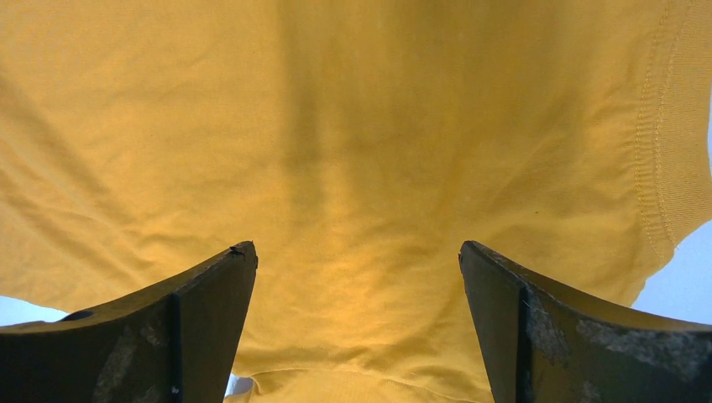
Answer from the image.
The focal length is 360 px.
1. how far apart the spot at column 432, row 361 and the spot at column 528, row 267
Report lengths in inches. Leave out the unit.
3.4
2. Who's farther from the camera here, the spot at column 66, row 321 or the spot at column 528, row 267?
spot at column 528, row 267
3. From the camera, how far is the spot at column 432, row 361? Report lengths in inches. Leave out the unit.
9.0
